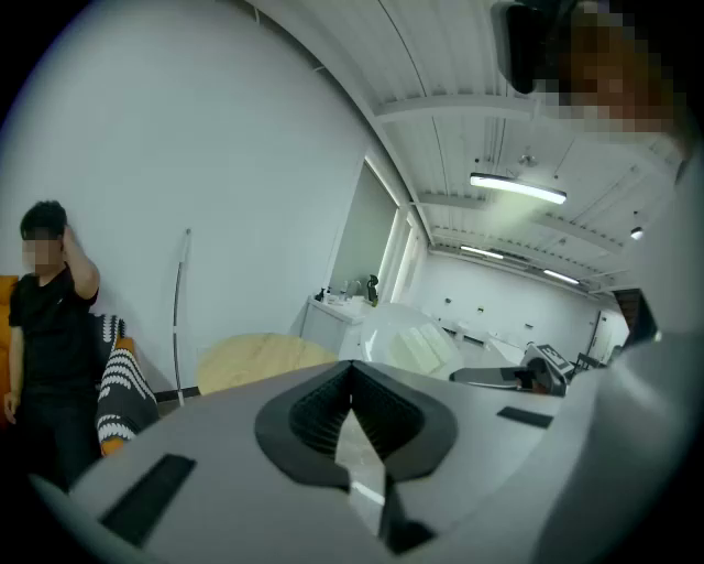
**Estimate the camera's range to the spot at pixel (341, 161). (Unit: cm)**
Close to 131.9 cm.

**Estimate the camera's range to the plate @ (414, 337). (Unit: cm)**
Close to 19.6 cm.

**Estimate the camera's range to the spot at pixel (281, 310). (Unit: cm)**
Close to 125.4 cm.

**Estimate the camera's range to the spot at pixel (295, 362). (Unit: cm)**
Close to 62.8 cm.

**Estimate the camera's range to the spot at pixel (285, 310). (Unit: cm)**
Close to 129.0 cm.

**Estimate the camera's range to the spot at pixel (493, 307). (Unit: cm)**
Close to 388.5 cm.

